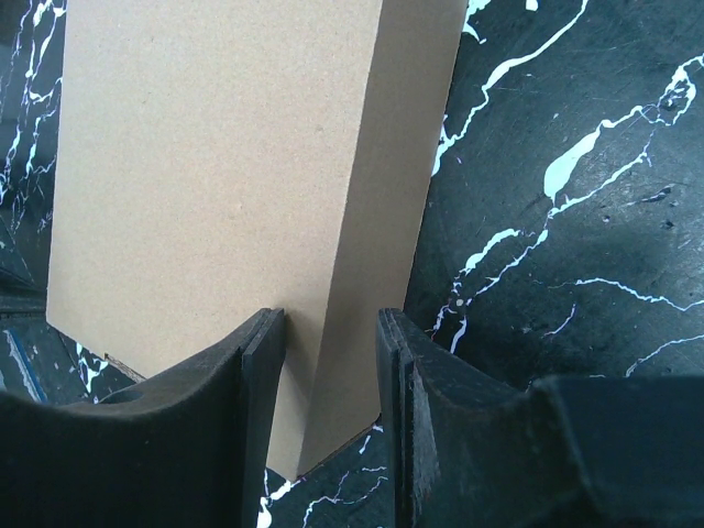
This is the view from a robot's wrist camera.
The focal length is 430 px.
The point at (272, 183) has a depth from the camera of 0.147m.
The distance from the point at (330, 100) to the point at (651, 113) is 0.105m.
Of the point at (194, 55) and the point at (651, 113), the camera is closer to the point at (651, 113).
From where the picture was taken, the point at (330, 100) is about 0.133m away.
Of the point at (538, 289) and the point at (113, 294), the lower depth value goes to the point at (538, 289).
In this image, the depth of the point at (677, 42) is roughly 0.135m.
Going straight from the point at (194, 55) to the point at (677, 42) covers 0.165m.
